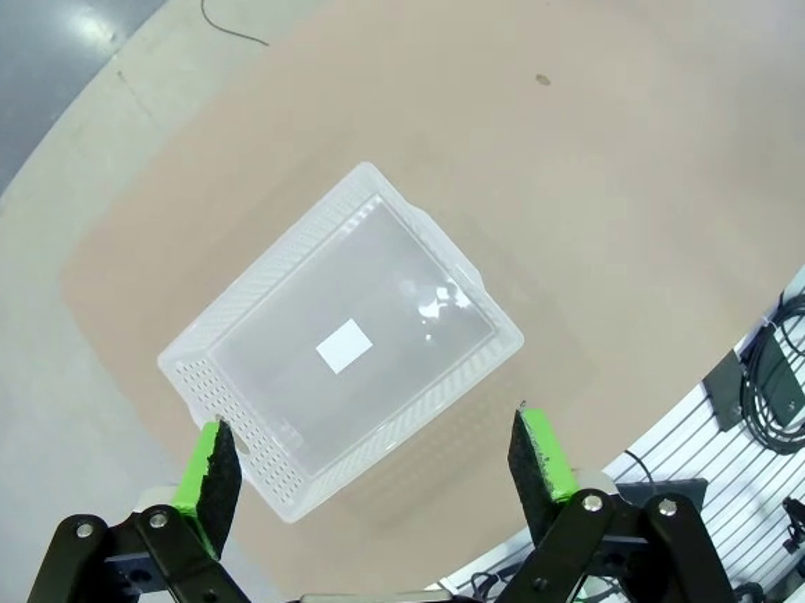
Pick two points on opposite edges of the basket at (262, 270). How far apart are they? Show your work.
True size ≈ 21.5 cm
Opposite edges: (257, 258), (414, 433)
Apparent size = √((414 - 257)² + (433 - 258)²) = 235 px
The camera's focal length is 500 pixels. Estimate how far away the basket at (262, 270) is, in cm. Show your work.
Distance = focal length × true size / apparent size = 500 × 21.5 / 235 = 45.7 cm
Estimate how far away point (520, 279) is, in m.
0.485
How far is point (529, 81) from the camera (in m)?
0.477
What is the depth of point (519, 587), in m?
0.072
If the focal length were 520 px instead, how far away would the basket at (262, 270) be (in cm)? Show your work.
Distance = focal length × true size / apparent size = 520 × 21.5 / 235 = 47.6 cm
